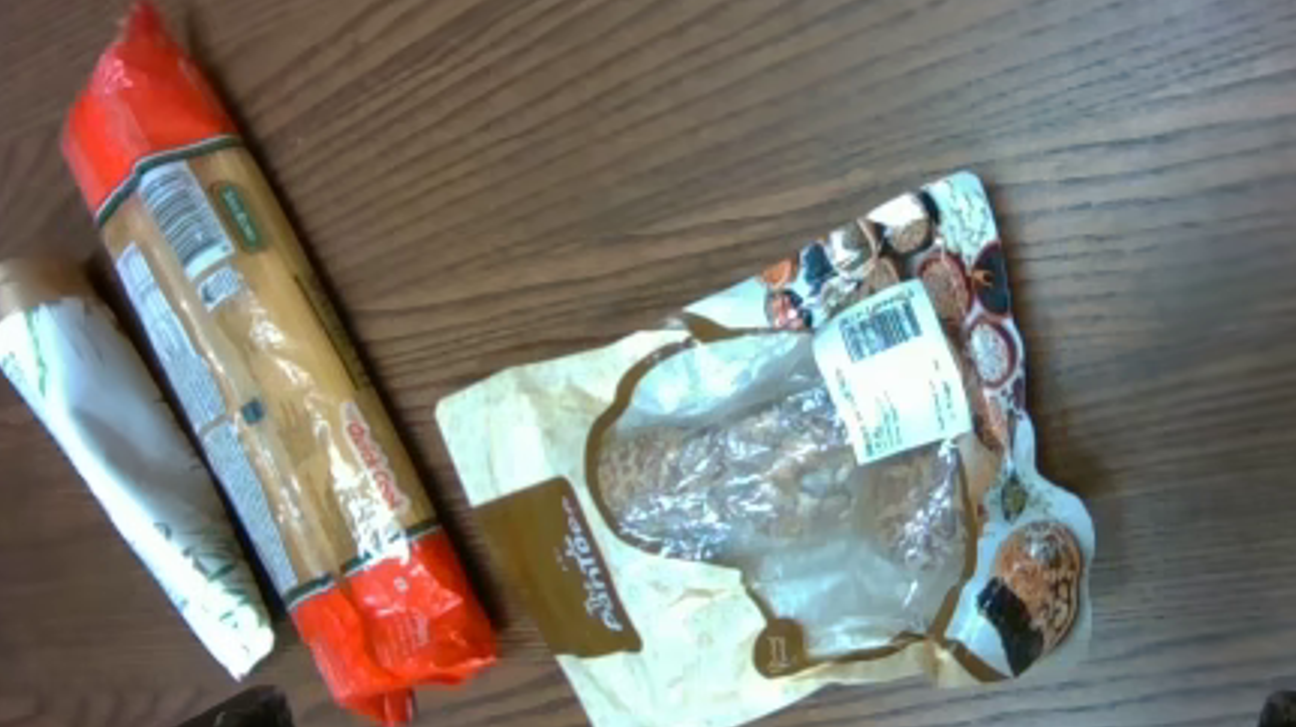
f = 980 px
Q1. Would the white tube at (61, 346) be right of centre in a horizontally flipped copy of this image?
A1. yes

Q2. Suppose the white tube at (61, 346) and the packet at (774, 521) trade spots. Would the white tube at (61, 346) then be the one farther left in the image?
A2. no

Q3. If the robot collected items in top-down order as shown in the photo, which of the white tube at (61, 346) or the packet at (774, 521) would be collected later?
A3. the packet

